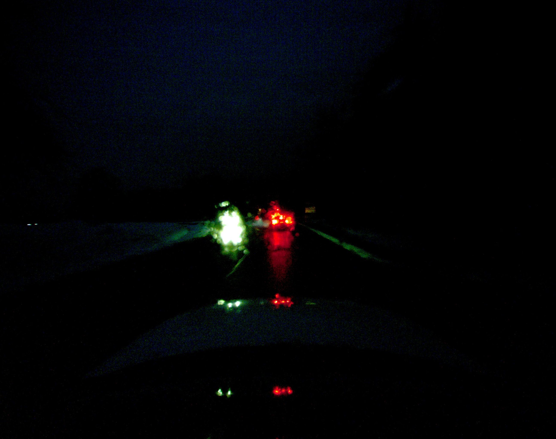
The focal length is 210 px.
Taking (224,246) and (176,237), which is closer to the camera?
(224,246)

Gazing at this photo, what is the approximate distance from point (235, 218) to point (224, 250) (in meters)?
27.3

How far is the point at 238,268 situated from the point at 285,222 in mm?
17158

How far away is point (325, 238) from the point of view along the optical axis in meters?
13.9

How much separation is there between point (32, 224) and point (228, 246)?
78.1 metres

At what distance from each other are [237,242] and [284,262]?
6.29m

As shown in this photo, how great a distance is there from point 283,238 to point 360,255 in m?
7.13

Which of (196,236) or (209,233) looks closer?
(196,236)

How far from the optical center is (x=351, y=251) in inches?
351

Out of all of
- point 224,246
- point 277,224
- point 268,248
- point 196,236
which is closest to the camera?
point 268,248

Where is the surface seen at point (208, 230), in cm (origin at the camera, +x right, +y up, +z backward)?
(-831, -141, -2348)

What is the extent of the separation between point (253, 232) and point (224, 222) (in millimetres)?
7824

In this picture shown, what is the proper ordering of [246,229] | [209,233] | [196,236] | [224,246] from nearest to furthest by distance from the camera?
[224,246] → [196,236] → [209,233] → [246,229]

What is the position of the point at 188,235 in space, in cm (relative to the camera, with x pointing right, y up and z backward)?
(-894, -163, -1978)

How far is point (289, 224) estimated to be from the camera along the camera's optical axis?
2364 cm

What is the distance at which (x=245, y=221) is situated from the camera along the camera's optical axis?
30593 mm

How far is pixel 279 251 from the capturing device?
897cm

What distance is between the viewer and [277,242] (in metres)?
12.4

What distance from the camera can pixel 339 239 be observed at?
488 inches

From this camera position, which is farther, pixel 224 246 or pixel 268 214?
pixel 268 214

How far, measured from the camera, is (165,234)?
17.8 m

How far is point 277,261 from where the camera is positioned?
7175 millimetres

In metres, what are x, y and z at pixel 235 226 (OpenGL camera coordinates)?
(-8.13, -1.42, -36.21)
